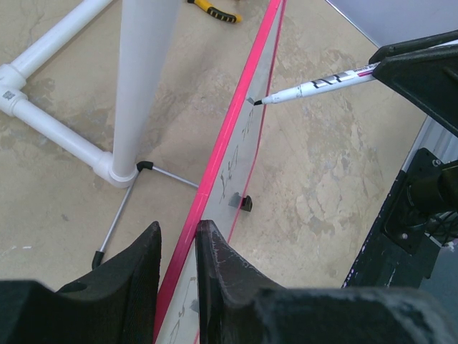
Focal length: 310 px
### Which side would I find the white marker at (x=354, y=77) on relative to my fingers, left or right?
For the white marker at (x=354, y=77), it's right.

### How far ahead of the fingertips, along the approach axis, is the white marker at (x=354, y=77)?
Estimated 10.1 cm.

